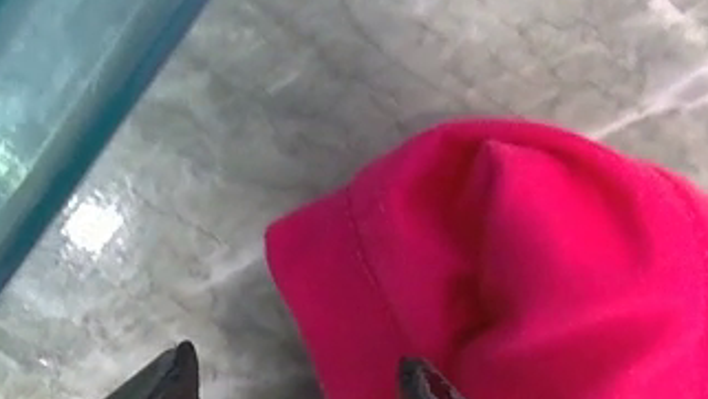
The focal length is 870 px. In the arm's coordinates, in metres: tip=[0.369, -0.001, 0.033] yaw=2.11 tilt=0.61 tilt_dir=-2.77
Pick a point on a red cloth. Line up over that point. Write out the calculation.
Red cloth: at (561, 274)
Where the gripper would land: (287, 327)
Error right in the image ≈ 0.040 m
Error up in the image ≈ 0.022 m
Image right, in the arm's axes = (cos(yaw), sin(yaw)) = (cos(2.11), sin(2.11)) = (-0.513, 0.858)
Image up, in the arm's axes = (-sin(yaw), cos(yaw)) = (-0.858, -0.513)
Move = error right × image right + error up × image up = 0.040 × (-0.513, 0.858) + 0.022 × (-0.858, -0.513) = (-0.039, 0.023) m
Target = tip + move = (0.369, -0.001) + (-0.039, 0.023) = (0.330, 0.022) m
Length of the move = √((-0.039)² + 0.023²) = 0.045 m
Lined up already (within 0.02 m)? 0.045 ≥ 0.02, so no
